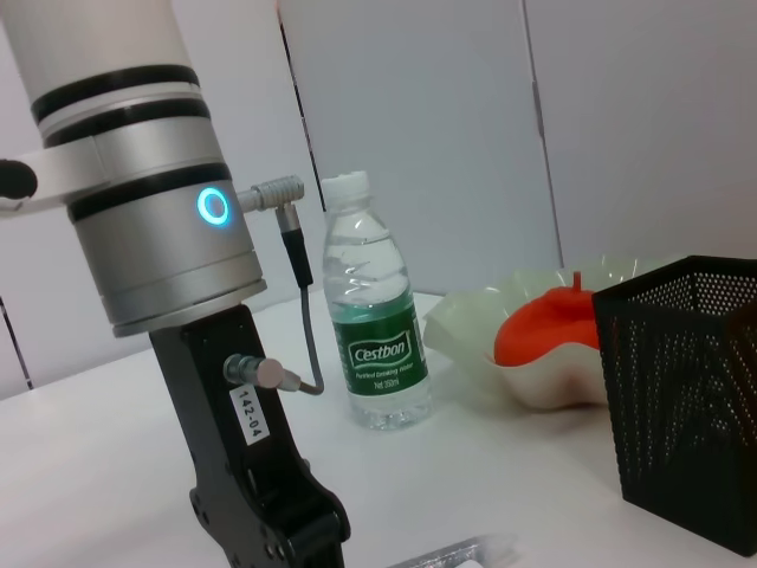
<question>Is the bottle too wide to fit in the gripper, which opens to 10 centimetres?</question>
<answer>No</answer>
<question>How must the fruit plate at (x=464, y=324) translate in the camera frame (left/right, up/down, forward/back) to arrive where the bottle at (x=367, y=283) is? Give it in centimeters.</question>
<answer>Left by 7.5 centimetres, then up by 3.3 centimetres, then back by 9.5 centimetres</answer>
